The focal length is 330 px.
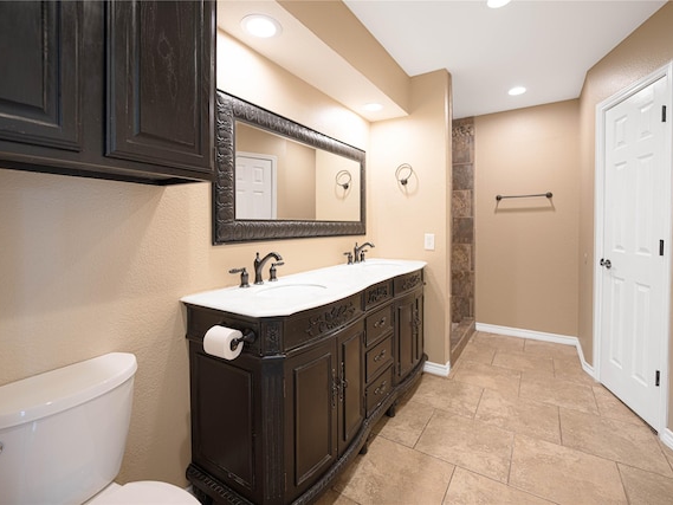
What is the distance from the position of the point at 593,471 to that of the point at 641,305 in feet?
3.83

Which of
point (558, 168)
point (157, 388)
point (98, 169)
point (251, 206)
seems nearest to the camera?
point (98, 169)

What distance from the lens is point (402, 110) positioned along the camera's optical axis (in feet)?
9.06

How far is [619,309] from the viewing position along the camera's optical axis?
2529 millimetres

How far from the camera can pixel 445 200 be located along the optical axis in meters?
2.75

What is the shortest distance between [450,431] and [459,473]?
1.22 ft

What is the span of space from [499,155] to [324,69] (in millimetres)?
2643

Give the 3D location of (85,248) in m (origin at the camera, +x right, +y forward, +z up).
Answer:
(-0.88, 1.14, 0.01)

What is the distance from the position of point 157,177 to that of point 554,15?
2514mm

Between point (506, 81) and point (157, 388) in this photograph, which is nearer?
point (157, 388)

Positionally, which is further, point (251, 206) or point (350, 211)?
point (350, 211)

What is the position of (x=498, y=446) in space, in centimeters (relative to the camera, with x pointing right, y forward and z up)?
(94, 196, -113)

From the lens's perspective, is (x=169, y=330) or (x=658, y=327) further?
(x=658, y=327)

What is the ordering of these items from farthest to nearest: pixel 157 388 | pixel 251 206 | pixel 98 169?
pixel 251 206
pixel 157 388
pixel 98 169

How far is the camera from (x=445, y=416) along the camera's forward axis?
2.26 meters

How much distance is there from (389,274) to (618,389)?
201 centimetres

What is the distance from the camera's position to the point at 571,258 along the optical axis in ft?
11.6

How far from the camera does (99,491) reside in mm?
999

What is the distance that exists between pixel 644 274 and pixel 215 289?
2.68m

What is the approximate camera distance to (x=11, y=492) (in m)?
0.82

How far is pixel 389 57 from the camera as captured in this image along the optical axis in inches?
98.2

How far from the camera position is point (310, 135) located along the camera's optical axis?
2.26m

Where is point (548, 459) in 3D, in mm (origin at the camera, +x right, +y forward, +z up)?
(1158, 1855, -1135)
